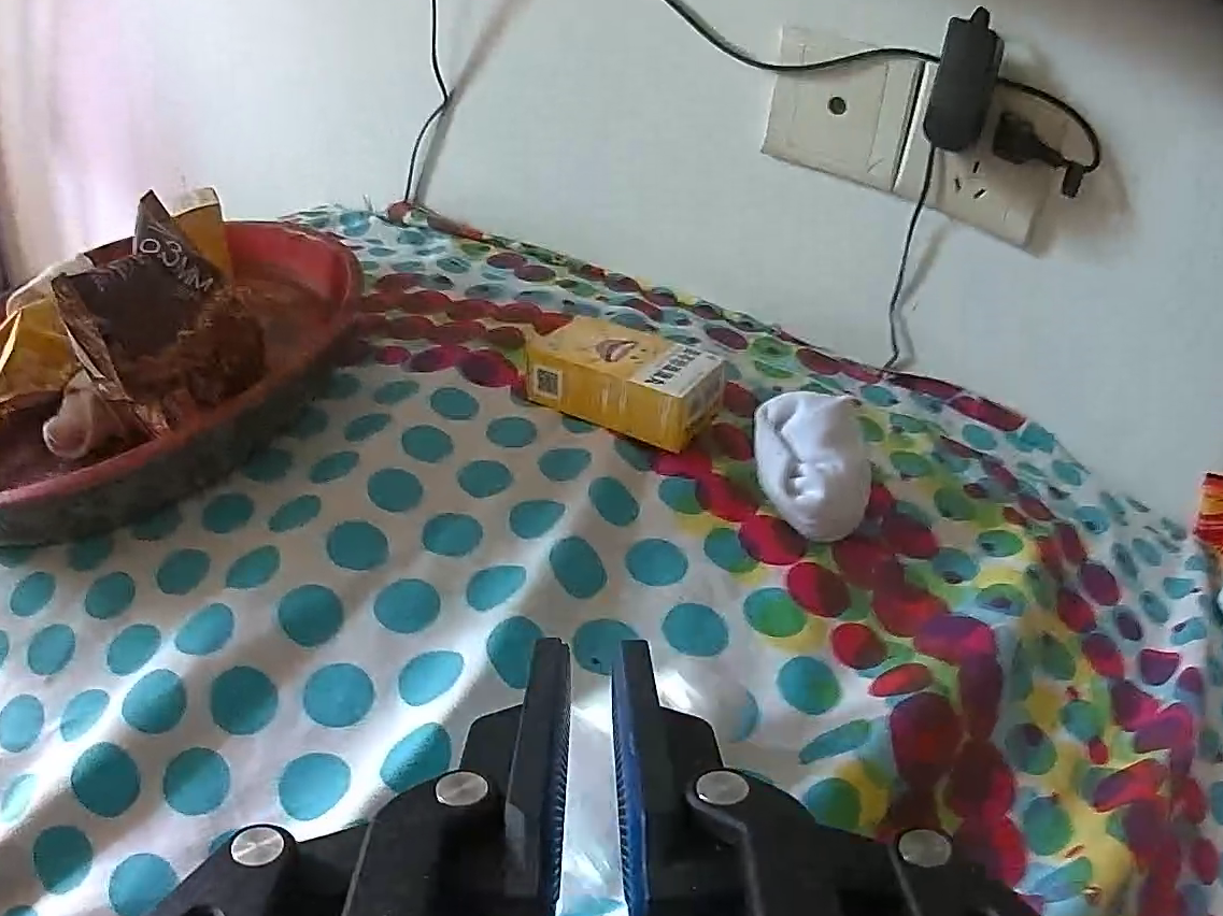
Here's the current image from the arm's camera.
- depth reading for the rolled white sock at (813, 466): 10 inches
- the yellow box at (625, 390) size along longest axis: 4 inches
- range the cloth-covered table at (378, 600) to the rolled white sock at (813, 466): 7 inches
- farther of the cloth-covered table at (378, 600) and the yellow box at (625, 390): the yellow box
